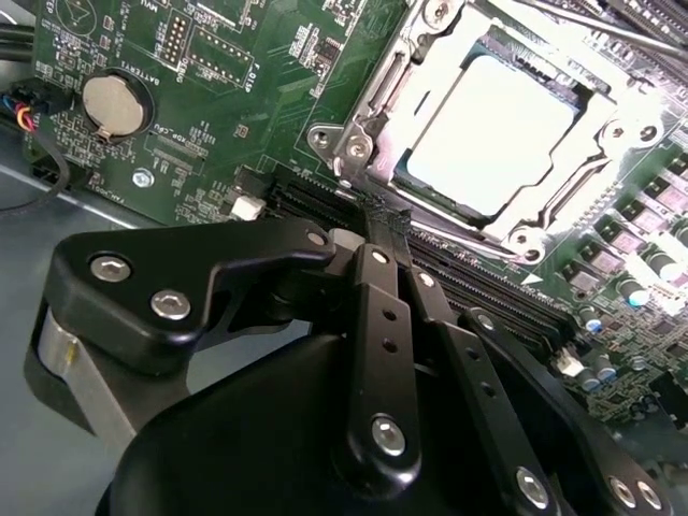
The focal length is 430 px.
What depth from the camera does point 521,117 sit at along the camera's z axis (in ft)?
0.435

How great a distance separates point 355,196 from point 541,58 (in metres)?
0.073

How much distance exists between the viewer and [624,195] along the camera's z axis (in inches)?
6.00

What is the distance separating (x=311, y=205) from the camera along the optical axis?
6.26 inches

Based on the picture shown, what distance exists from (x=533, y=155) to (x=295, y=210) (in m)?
0.084

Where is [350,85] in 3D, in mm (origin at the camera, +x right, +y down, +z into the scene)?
(3, -55, 138)

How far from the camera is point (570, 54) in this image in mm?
127

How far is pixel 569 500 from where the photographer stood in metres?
0.080

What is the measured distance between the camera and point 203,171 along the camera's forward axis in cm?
15.8

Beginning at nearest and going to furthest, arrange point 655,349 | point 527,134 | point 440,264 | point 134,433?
1. point 134,433
2. point 527,134
3. point 440,264
4. point 655,349

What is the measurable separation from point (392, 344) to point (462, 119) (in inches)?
3.26

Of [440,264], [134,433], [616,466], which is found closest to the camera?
[134,433]

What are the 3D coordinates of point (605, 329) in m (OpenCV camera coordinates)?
(0.116, 0.032, 0.186)

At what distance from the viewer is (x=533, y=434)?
9.4 centimetres

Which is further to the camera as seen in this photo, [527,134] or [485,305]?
[485,305]

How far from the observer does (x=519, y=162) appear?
14.2 centimetres

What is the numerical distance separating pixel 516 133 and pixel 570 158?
0.071 ft

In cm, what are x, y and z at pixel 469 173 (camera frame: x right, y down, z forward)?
(4.3, -2.8, 14.4)

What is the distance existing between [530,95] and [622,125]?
33mm

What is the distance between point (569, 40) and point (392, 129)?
57mm

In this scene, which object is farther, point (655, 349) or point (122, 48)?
point (655, 349)

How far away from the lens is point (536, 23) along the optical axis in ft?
0.404

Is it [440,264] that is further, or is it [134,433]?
[440,264]
